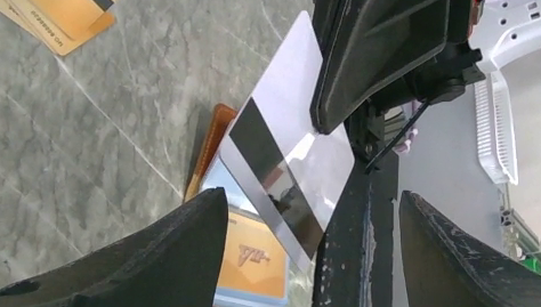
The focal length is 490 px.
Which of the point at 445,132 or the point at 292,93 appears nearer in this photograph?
the point at 292,93

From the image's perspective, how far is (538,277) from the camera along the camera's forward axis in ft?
0.260

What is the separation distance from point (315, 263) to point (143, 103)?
0.682ft

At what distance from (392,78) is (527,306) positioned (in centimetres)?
13.5

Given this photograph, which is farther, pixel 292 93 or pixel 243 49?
pixel 243 49

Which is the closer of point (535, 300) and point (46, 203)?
point (535, 300)

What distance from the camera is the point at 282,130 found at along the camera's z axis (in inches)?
5.82

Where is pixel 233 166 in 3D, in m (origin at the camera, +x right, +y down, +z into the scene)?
(-0.009, 0.003, 0.129)

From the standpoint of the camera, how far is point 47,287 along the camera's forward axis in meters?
0.081

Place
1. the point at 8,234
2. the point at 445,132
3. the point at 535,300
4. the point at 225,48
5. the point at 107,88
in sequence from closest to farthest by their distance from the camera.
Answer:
the point at 535,300 → the point at 8,234 → the point at 107,88 → the point at 225,48 → the point at 445,132

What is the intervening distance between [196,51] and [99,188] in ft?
0.480

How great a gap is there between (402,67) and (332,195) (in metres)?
0.058

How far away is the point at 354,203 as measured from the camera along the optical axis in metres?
0.515

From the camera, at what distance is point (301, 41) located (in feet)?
0.490

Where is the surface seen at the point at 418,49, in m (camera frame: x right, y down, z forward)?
(0.061, -0.043, 0.197)

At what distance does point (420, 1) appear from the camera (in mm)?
183

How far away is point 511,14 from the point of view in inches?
18.04

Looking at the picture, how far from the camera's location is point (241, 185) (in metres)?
0.134

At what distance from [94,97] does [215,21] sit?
0.482 ft

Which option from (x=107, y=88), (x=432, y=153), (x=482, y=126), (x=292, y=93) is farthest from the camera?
(x=482, y=126)

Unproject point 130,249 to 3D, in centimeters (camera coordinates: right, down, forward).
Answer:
(-2.7, 1.9, 10.0)

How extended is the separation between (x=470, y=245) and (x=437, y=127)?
2.317 ft

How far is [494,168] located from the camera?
87.6 cm
